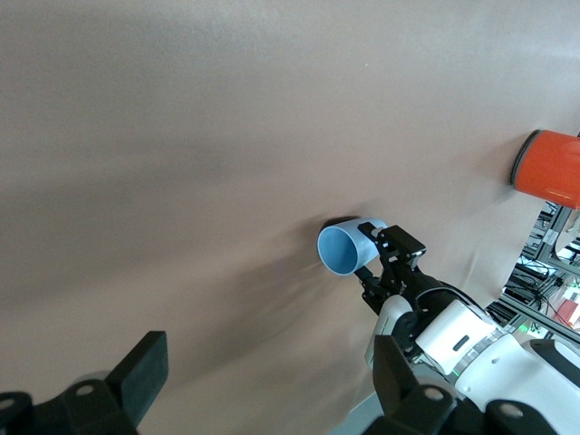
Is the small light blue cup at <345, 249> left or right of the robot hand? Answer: right
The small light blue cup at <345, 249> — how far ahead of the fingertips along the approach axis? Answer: about 15.4 in
